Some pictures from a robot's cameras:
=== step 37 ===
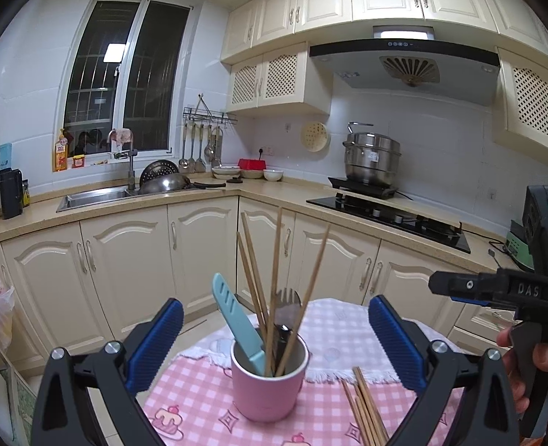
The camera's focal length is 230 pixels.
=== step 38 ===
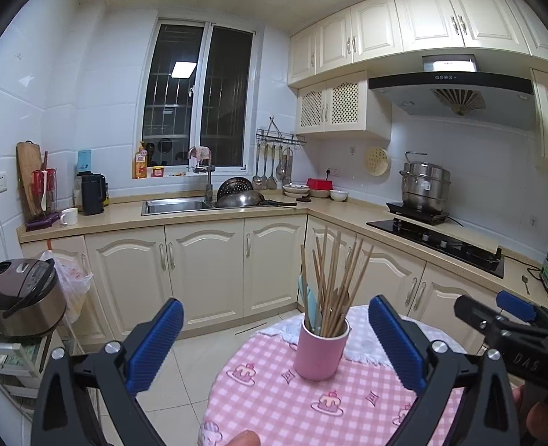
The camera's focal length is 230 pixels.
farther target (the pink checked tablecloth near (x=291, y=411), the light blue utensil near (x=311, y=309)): The light blue utensil.
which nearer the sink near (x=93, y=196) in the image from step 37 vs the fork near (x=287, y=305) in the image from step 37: The fork.
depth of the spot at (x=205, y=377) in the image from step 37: 10.1 inches.
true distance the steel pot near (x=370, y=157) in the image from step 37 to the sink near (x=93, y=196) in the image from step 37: 55.6 inches.
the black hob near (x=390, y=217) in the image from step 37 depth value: 33.7 inches.
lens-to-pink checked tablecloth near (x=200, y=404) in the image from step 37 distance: 8.3 inches.
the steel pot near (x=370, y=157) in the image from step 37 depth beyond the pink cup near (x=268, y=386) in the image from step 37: 30.3 inches.
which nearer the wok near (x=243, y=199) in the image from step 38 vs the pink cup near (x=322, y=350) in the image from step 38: The pink cup.
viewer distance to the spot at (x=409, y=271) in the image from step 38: 33.3 inches.
